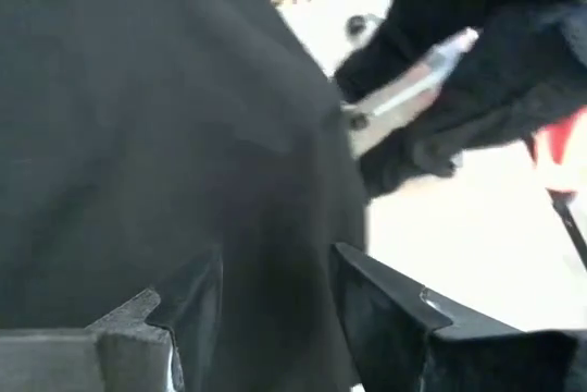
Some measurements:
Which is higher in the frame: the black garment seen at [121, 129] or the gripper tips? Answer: the black garment seen at [121, 129]
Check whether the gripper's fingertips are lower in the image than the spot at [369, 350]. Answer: nope
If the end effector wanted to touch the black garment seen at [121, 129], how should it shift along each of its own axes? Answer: left 6.0 centimetres, up 3.4 centimetres and forward 4.7 centimetres
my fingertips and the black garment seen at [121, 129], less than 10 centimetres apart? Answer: yep
